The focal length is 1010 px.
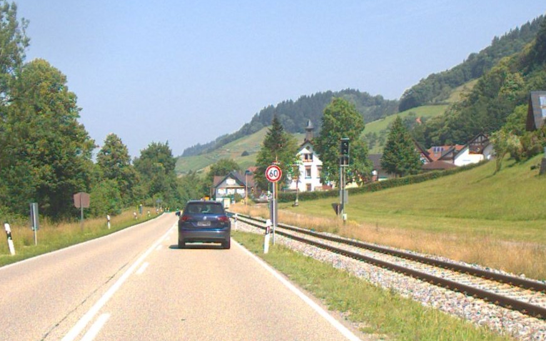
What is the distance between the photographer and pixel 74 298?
16.7 m

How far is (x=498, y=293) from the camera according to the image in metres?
20.8

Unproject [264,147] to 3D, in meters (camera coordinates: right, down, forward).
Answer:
(-0.32, -0.84, 38.23)

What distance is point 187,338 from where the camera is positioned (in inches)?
466

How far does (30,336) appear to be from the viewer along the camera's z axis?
11812 mm

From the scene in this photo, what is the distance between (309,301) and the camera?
16715mm

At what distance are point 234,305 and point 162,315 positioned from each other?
2002 mm

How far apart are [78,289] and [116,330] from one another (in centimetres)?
682

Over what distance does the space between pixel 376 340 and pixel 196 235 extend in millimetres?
21915

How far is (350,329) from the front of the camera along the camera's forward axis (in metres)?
13.0

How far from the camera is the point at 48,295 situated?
1762 cm

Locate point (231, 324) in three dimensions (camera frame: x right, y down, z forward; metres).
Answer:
(-0.55, 1.94, 13.29)

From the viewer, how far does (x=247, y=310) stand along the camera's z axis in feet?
49.9

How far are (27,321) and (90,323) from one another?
3.09 ft

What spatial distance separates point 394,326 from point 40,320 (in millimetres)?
4766

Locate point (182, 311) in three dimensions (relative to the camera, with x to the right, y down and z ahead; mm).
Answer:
(-1333, 1985, 14756)

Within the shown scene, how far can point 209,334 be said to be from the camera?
39.7 ft
